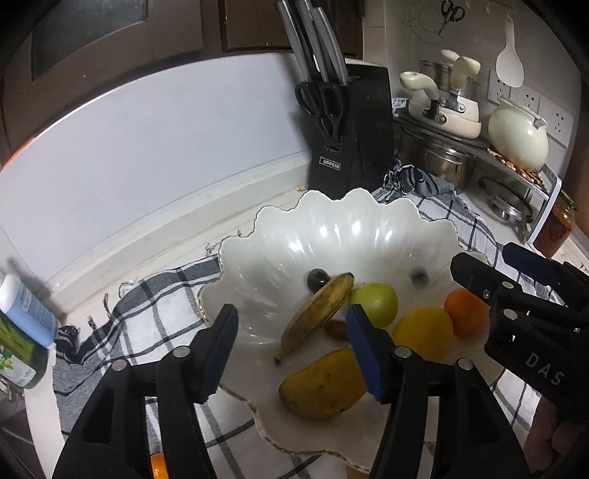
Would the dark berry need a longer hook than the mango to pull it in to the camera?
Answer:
yes
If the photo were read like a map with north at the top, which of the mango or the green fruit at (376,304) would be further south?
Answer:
the mango
